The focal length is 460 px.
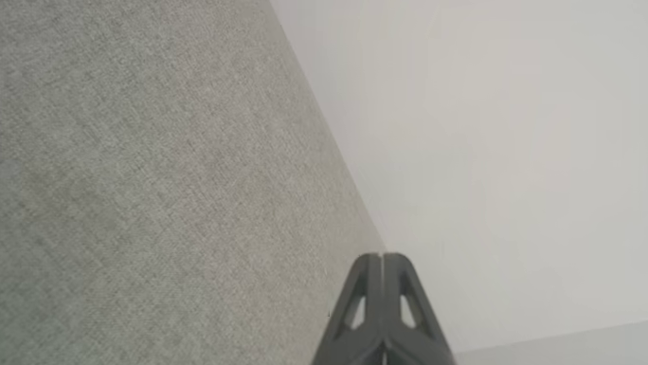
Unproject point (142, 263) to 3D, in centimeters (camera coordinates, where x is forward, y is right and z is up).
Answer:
(18.9, -7.0, -3.2)

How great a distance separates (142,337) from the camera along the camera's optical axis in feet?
0.59

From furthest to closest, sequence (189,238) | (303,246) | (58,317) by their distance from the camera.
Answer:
1. (303,246)
2. (189,238)
3. (58,317)

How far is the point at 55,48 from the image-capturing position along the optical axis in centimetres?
18.7

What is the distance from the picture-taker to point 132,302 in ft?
0.59

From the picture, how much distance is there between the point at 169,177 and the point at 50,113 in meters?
0.05

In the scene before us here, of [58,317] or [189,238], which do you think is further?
[189,238]

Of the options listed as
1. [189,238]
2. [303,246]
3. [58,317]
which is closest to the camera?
[58,317]

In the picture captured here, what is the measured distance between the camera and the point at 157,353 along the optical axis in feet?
0.60

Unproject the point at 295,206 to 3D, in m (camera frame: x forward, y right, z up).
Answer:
(0.312, -0.018, -0.016)

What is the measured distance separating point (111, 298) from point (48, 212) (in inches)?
1.40

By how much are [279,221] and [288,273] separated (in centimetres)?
3.3

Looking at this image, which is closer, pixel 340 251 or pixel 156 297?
pixel 156 297

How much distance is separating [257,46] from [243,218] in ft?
0.49

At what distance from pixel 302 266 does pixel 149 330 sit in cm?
12.4

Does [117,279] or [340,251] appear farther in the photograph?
[340,251]

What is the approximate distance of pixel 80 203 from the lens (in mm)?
175

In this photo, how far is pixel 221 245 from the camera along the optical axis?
0.23 metres

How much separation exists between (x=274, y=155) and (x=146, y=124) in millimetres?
107

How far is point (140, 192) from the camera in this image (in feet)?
0.66

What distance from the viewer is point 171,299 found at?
19.6cm

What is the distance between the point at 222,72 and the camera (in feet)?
0.94

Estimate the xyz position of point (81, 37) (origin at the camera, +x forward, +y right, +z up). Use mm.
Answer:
(200, -94, 56)
